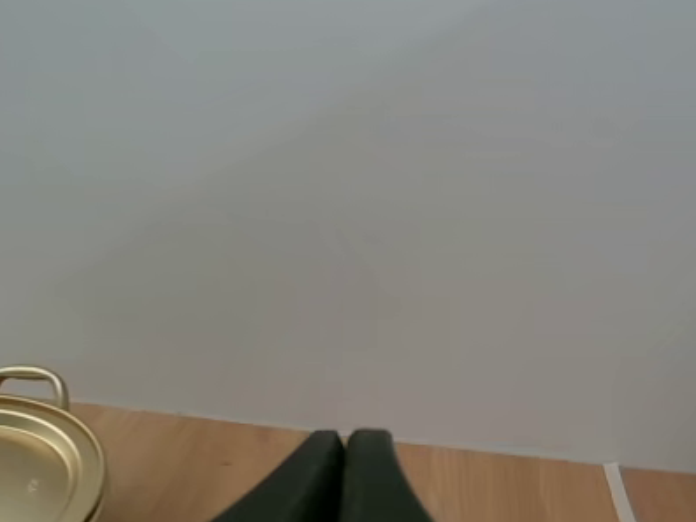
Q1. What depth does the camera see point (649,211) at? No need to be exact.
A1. ~45 cm

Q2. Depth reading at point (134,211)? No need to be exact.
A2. ~51 cm

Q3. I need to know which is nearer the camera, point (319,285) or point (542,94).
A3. point (542,94)

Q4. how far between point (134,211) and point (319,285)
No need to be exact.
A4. ~14 cm

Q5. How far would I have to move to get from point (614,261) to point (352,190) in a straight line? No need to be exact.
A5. ~19 cm

